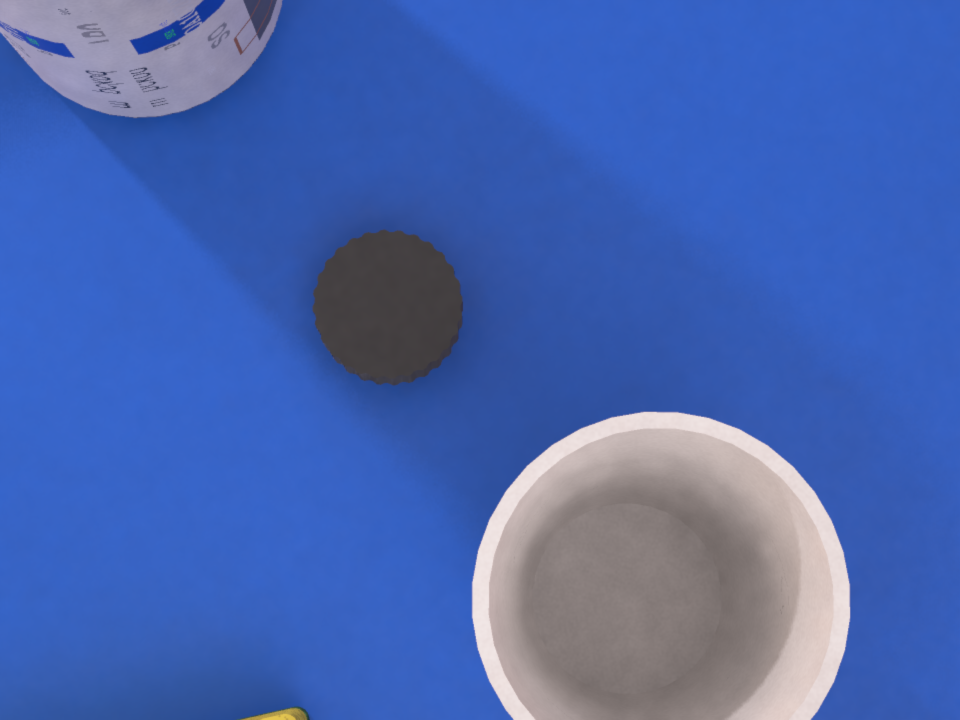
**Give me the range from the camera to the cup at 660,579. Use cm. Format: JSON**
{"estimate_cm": 47.0}

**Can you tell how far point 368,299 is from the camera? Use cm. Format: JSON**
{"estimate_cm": 46.5}

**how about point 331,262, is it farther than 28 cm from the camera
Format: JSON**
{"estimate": true}

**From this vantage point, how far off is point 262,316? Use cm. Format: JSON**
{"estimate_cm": 48.1}

